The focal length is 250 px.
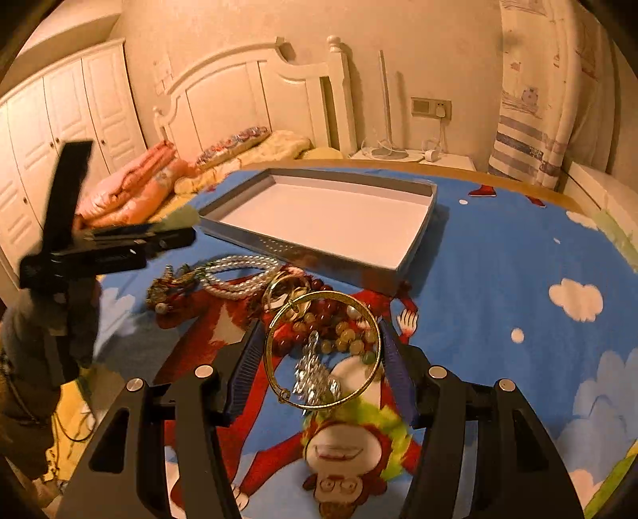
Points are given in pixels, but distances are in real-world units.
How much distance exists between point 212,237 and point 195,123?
1.493 metres

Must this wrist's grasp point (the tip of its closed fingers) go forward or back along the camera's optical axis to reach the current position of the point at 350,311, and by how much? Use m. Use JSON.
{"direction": "forward", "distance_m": 0.057}

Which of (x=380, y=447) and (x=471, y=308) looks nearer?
(x=380, y=447)

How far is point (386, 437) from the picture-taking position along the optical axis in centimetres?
11.7

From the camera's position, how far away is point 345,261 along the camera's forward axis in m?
0.202

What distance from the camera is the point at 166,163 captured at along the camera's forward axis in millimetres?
1020

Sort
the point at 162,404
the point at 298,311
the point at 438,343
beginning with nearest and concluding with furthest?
the point at 162,404
the point at 438,343
the point at 298,311

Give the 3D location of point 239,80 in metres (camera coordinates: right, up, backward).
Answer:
(-0.434, 0.978, -0.994)

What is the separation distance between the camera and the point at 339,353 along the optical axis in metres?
0.169

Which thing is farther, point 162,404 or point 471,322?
point 471,322

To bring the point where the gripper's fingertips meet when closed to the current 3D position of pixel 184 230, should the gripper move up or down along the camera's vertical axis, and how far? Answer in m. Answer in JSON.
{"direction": "up", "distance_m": 0.065}

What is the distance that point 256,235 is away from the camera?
25.0cm

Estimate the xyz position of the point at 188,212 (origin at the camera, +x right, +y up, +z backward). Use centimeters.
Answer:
(-13.2, 5.0, -21.7)

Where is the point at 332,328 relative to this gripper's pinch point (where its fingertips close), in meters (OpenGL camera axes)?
(0.008, -0.012, -0.049)

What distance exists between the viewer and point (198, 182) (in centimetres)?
96.7

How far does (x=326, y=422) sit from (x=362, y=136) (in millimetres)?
1156

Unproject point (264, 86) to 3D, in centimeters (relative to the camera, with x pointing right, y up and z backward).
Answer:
(-27.9, 88.7, -98.2)

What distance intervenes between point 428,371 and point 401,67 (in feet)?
3.677

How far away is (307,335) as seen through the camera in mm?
178

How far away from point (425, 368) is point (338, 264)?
0.457 ft

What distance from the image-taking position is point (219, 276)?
256 millimetres

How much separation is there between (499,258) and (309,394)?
0.223 m

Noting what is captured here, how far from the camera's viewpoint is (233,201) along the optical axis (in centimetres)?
36.7

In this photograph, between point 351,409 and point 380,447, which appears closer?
point 380,447

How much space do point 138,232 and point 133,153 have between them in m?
2.266

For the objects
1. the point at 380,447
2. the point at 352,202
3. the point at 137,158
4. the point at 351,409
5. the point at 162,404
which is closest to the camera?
the point at 162,404

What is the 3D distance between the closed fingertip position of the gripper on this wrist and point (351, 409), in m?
0.059
